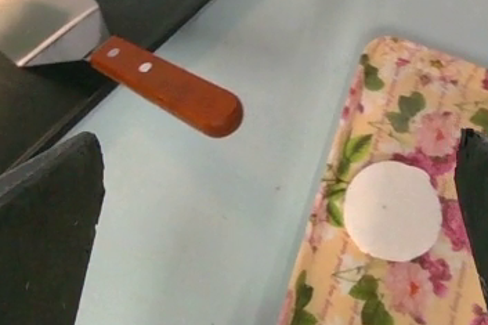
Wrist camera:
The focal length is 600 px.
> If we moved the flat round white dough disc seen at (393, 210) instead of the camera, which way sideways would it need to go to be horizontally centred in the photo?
left
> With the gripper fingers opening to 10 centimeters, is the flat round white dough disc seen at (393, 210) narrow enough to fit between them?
yes
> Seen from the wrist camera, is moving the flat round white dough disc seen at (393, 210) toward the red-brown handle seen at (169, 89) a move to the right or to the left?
left
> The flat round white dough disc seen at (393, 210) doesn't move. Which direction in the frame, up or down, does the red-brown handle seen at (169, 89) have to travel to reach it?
down
